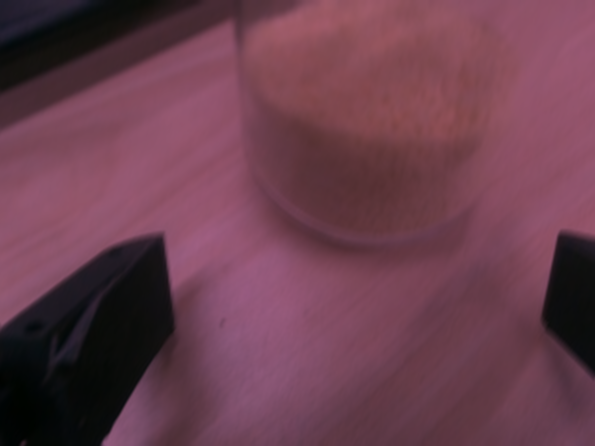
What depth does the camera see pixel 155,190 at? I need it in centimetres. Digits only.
16.6
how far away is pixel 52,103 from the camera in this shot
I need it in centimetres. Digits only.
19.2
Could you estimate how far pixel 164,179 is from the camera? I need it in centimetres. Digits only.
16.8
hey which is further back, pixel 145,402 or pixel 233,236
pixel 233,236
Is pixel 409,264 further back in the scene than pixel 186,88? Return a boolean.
false
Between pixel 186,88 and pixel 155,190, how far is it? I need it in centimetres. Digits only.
5.8
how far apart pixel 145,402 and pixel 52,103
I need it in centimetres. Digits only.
14.6
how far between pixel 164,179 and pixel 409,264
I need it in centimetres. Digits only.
10.3
